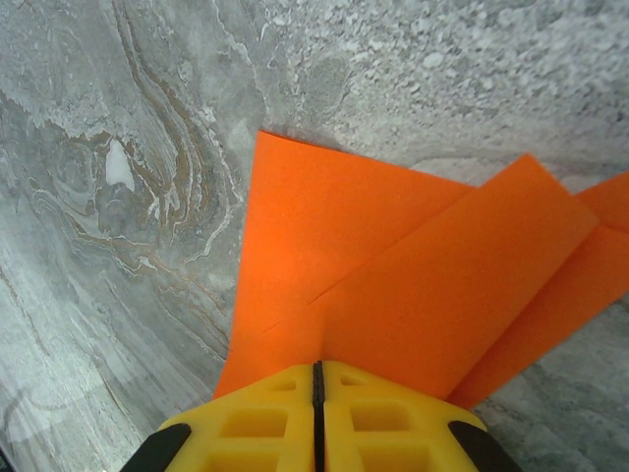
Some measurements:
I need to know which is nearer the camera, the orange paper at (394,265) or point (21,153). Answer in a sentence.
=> That's the orange paper at (394,265).
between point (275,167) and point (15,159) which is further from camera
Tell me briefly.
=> Point (15,159), I'd say.
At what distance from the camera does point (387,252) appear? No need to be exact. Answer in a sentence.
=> I'd say 8 centimeters.
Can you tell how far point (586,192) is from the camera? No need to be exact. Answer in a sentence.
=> Its depth is about 6 centimeters.
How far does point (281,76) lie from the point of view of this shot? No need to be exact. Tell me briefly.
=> 9 centimeters, roughly.
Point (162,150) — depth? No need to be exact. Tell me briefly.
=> 12 centimeters, roughly.
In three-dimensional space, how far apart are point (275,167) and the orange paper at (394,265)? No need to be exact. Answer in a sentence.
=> I get 4 centimeters.
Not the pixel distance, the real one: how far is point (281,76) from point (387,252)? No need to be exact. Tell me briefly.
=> Roughly 5 centimeters.
